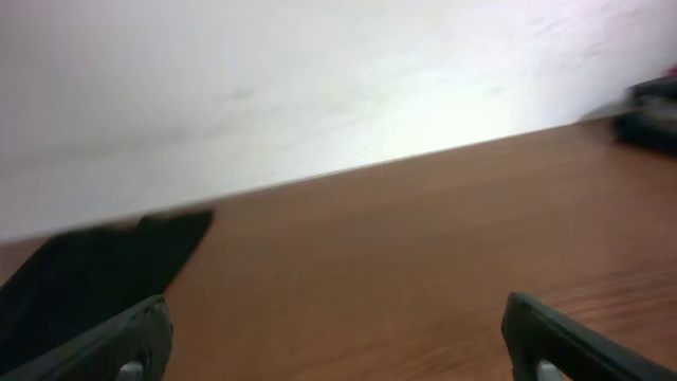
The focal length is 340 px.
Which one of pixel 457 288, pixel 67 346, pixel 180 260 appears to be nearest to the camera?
pixel 67 346

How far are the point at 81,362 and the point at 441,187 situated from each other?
1.689ft

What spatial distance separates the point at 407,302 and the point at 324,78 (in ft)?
1.265

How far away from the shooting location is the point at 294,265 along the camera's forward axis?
41.6cm

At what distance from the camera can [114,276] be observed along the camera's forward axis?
0.431 metres

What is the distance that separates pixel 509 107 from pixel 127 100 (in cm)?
66.6

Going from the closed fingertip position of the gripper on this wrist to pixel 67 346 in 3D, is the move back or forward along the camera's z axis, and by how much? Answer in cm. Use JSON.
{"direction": "back", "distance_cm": 2.9}

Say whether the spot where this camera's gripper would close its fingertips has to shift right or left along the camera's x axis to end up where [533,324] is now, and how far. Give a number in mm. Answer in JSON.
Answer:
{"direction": "right", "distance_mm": 47}

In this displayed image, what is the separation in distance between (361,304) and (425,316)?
6.4cm

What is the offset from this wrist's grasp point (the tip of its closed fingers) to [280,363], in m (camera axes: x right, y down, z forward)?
(-0.050, 0.116, 0.201)

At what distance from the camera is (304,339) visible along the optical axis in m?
0.317

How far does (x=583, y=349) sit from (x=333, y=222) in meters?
0.428

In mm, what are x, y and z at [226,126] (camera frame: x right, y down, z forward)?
(-187, -108, 573)

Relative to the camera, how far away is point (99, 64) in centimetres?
49.9

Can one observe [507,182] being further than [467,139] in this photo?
No

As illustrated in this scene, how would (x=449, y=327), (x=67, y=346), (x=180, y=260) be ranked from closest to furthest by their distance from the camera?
(x=67, y=346), (x=449, y=327), (x=180, y=260)

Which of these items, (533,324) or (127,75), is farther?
(127,75)

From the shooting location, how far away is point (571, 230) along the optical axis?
0.400 metres

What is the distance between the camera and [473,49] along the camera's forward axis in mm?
593

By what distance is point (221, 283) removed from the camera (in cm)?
40.4

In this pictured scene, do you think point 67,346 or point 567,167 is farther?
point 567,167

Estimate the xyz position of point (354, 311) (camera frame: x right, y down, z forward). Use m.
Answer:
(0.015, 0.118, 0.337)

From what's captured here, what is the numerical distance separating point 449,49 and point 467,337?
1.562 feet

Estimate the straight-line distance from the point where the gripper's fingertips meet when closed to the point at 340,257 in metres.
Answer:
0.326

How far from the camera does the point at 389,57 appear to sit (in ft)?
1.879

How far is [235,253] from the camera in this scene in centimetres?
45.6

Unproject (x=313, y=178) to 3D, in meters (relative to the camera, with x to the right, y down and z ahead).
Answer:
(-0.047, -0.024, 0.635)
